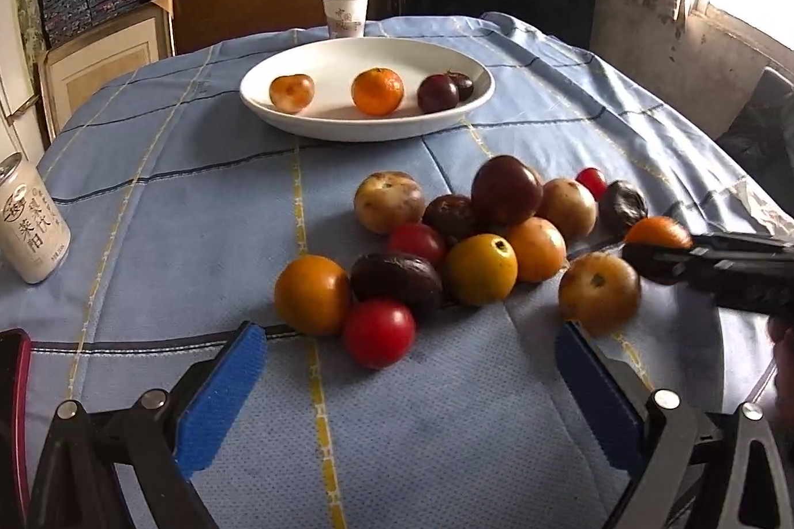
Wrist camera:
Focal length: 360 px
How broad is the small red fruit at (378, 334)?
Approx. 3.2 centimetres
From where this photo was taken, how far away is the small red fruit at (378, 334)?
Approx. 14.4 centimetres
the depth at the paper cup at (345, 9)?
Approx. 45.4 centimetres
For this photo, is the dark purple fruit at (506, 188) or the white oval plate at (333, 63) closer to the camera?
The dark purple fruit
